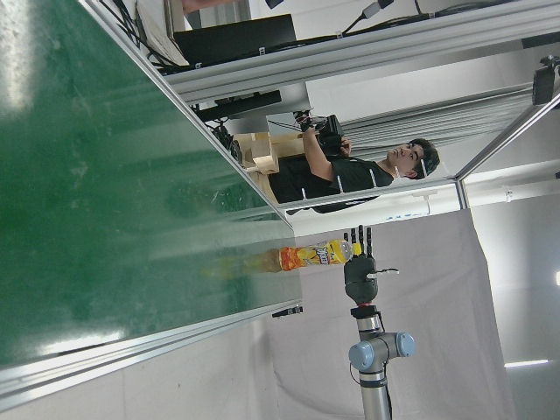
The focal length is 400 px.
| the person @ (350, 175) camera distance | 2.05 metres. |
| the point at (416, 276) distance to camera | 1.68 metres. |
| distance camera to the point at (150, 92) | 0.40 metres. |
| farther of the point at (429, 354) and the point at (255, 381) | The point at (429, 354). |
| farther of the point at (290, 66) and the point at (119, 304) | The point at (290, 66). |
| the point at (449, 247) depth | 1.68 metres. |
